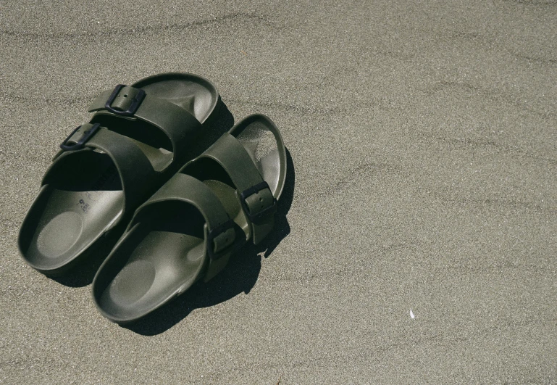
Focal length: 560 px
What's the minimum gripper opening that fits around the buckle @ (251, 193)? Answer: 3.4 centimeters
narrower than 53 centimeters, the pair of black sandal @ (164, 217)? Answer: Yep
